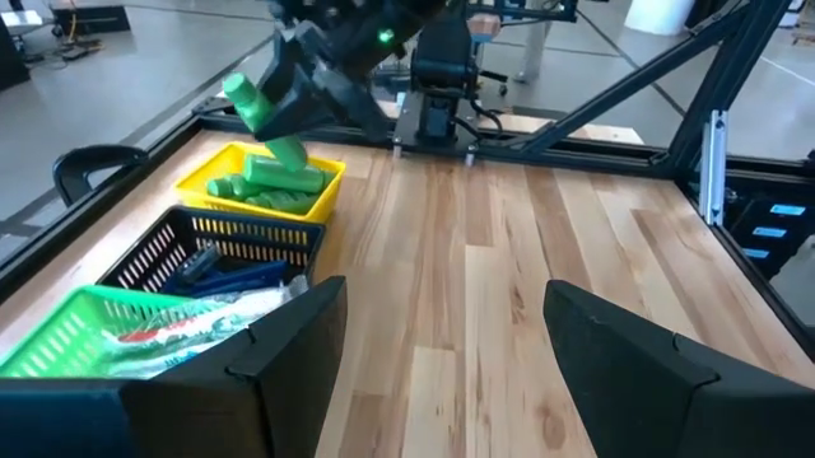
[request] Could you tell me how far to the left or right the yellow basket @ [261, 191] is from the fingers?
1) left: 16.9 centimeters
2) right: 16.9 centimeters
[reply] 1
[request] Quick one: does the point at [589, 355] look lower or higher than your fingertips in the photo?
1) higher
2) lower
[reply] 2
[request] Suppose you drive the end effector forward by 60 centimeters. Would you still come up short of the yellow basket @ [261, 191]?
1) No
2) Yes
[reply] 1
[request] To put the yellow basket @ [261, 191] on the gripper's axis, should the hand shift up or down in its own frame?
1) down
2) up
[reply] 1
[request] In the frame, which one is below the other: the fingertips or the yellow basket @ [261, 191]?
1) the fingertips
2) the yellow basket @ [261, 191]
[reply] 1
